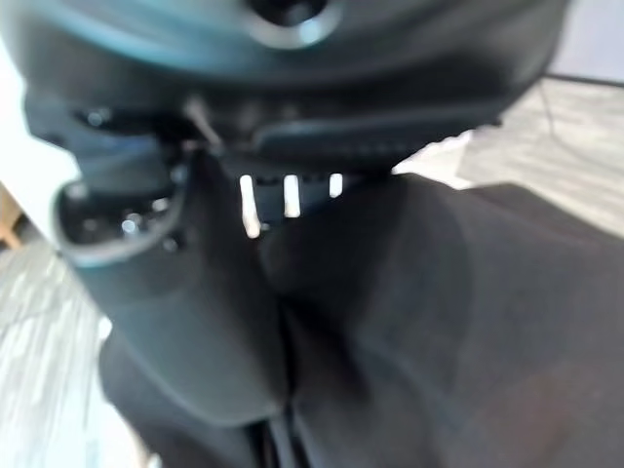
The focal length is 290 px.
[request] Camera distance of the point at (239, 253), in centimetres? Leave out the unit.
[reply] 7.5
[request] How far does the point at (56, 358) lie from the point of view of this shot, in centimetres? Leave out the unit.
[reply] 89.4
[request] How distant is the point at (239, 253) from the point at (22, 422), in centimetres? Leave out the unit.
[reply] 110.1
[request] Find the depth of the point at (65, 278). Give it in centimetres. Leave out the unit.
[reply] 120.1
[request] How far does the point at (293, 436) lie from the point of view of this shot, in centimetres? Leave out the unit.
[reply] 9.5
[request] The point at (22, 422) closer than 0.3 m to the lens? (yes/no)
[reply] No.
